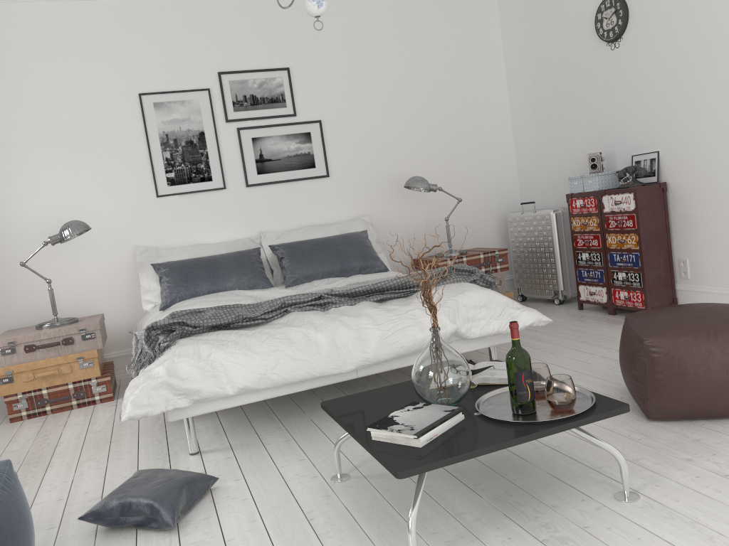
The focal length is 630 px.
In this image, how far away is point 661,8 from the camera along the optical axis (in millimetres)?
4187

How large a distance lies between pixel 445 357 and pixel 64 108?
3914 millimetres

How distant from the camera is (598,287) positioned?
4.82 m

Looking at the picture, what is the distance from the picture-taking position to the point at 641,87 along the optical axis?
4454 millimetres

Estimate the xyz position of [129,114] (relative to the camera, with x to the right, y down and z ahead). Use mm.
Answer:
(-1818, -1228, 4894)

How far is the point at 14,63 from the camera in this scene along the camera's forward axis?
15.1 ft

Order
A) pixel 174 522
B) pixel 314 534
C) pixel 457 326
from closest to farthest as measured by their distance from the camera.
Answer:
1. pixel 314 534
2. pixel 174 522
3. pixel 457 326

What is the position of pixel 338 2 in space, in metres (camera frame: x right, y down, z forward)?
(-0.22, -2.32, 5.40)

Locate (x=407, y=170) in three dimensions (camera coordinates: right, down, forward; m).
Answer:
(0.39, -0.93, 5.68)

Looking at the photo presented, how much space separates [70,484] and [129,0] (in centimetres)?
368

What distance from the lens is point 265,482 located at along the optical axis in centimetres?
259

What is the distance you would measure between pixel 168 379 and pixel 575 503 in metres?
1.76

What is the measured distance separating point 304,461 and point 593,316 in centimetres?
289

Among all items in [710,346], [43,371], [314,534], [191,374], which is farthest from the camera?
[43,371]

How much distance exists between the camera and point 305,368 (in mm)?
3005

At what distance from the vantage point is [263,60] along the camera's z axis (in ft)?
17.1

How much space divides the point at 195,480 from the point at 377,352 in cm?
105

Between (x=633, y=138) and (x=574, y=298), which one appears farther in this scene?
(x=574, y=298)

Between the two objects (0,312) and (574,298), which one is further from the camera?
(574,298)

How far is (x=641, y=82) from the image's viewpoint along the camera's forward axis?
4.45 m

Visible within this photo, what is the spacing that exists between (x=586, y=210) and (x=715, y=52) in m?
1.36

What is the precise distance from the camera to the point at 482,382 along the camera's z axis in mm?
2403

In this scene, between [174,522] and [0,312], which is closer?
[174,522]
